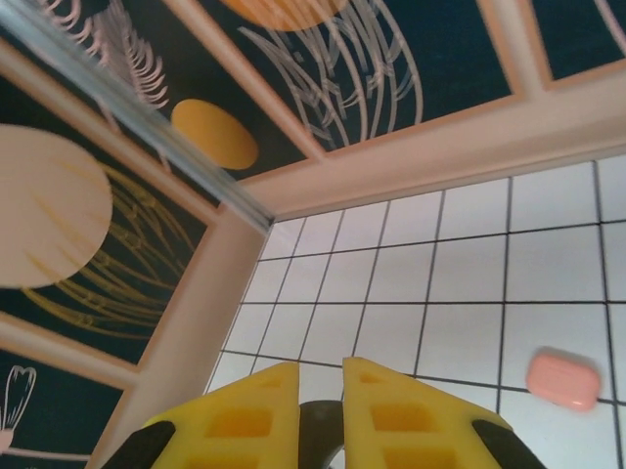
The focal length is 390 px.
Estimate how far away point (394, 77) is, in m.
0.517
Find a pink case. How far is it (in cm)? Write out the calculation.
Position in the image: (568, 383)
Edges: (556, 403), (570, 361)
Apparent span = sqrt((570 - 556)**2 + (403 - 361)**2) = 44 px
Physical span ~ 4.3 cm
Distance from the camera = focal length * physical span / apparent span = 390 * 4.3 / 44 = 38.1 cm
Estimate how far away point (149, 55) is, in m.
0.617
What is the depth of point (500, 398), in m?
0.409
